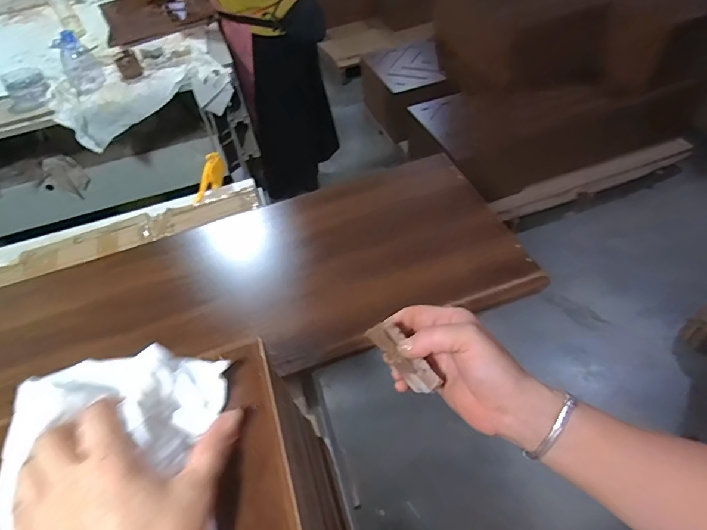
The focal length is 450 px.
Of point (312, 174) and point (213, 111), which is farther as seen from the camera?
point (312, 174)

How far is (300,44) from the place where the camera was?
1.592 meters

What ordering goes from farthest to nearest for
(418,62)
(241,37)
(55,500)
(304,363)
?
(418,62) → (241,37) → (304,363) → (55,500)

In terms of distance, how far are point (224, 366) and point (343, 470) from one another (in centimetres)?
114.9

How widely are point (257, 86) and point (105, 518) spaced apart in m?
1.564

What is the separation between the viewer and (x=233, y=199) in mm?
907

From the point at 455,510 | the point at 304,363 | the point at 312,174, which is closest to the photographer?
the point at 304,363

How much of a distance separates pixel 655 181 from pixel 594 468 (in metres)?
2.146

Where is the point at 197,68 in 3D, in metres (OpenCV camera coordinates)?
(-0.435, -0.548, 1.264)

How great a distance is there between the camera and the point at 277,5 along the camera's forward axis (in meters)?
1.416

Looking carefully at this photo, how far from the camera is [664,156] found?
2039 mm

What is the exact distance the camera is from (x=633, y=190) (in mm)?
2051

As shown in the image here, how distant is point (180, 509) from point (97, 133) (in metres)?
1.325

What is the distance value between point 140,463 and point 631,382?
163.7cm

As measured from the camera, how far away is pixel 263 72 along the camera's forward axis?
155.6 centimetres

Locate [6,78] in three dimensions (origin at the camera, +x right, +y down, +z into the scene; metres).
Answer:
(-0.989, -0.533, 1.293)

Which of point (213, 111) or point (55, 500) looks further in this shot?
point (213, 111)

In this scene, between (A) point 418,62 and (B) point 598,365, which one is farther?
(A) point 418,62

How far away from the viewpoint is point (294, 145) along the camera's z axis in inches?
71.55

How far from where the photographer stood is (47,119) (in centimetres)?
120.5

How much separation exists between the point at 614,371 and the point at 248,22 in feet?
5.339

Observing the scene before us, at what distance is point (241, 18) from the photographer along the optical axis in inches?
55.61

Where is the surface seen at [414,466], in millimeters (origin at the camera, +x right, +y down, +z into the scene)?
(171, 569, 1279)
